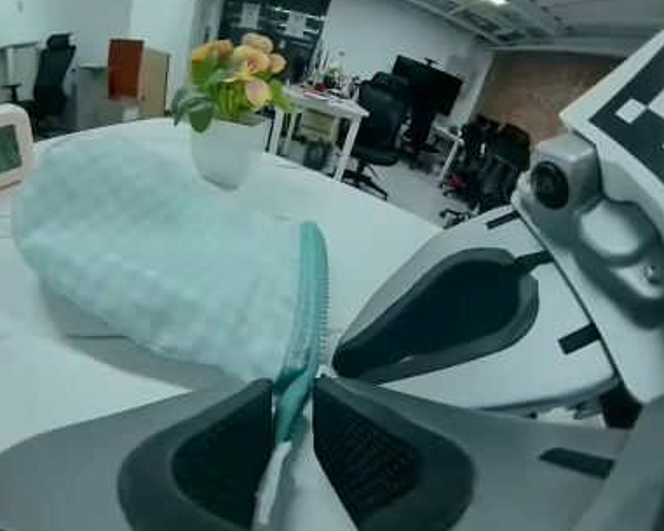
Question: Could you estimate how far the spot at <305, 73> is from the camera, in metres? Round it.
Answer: 1.88 metres

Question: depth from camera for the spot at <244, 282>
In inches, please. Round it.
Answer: 5 inches

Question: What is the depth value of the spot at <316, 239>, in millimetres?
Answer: 183 millimetres

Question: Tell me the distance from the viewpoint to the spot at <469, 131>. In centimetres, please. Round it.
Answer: 311 centimetres

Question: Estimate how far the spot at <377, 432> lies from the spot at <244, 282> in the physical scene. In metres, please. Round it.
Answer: 0.09 metres

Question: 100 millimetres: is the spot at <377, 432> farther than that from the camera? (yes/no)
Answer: no

